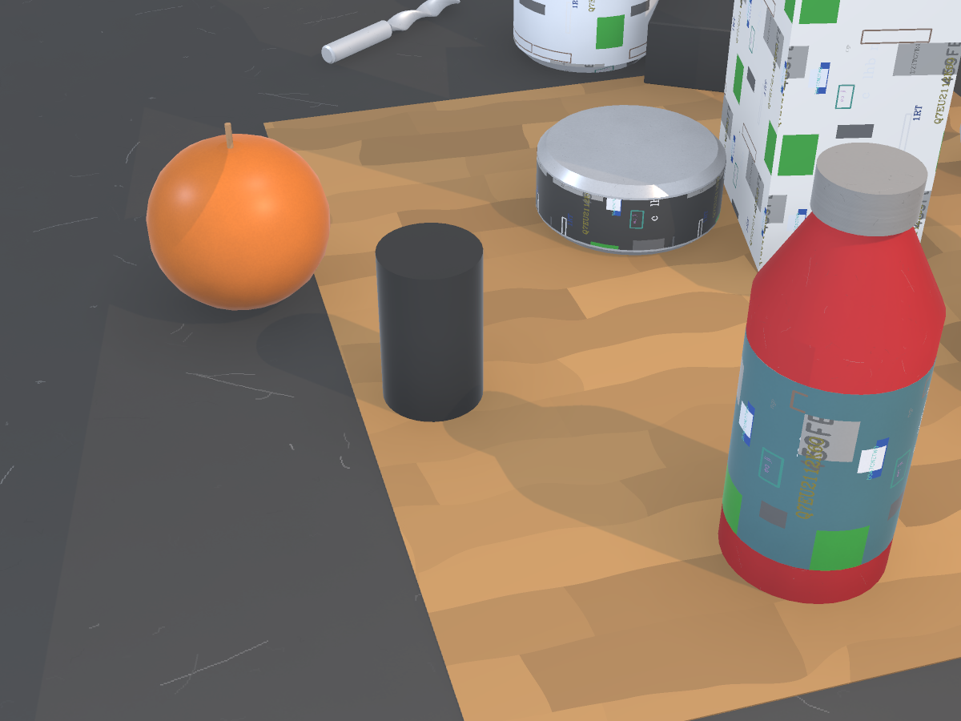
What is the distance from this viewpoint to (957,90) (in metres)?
0.751

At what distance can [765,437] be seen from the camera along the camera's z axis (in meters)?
0.421

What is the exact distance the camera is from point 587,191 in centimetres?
60.1

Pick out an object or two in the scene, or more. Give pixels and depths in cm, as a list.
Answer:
- can [629, 179]: 60.0 cm

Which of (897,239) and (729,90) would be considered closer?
(897,239)

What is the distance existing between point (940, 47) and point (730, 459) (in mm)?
209

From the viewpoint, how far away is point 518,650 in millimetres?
433

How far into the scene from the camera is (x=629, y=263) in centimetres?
61.2

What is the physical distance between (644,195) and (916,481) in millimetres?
174

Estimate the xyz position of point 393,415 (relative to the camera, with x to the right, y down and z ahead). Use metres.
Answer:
(-0.033, 0.021, 0.526)

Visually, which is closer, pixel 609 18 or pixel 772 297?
pixel 772 297

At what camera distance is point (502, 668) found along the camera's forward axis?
427mm

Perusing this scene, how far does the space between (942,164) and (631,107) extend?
15.9cm

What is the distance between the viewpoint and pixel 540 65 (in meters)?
0.778

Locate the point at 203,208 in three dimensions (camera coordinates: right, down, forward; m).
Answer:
(-0.107, -0.058, 0.538)

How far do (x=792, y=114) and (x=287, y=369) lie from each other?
0.226m

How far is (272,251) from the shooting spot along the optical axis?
1.789ft

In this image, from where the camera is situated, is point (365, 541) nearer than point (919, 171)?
No
